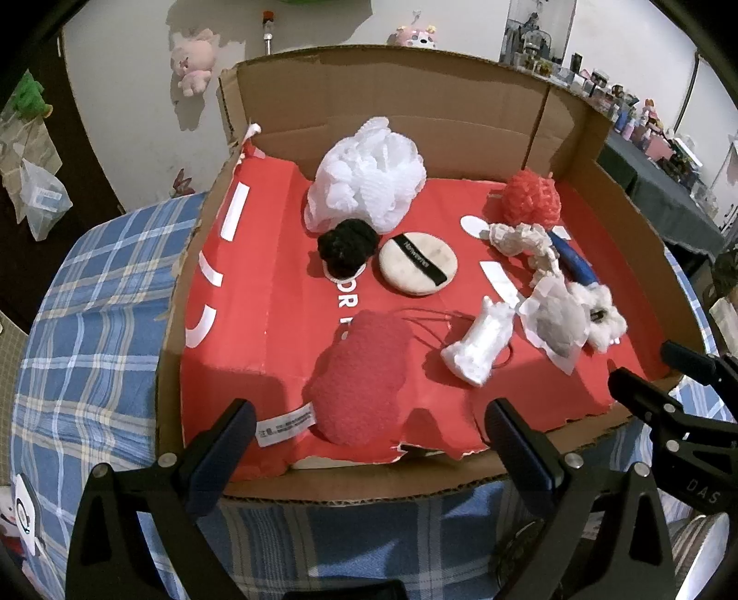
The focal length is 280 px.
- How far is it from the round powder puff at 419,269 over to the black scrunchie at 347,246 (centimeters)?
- 4.9 cm
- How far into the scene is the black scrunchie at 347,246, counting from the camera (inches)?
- 6.8 in
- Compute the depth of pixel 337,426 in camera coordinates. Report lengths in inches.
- 4.8 in
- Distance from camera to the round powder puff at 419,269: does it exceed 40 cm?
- no
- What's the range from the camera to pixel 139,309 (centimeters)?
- 17.7 cm
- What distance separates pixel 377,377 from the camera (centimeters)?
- 13.4 cm
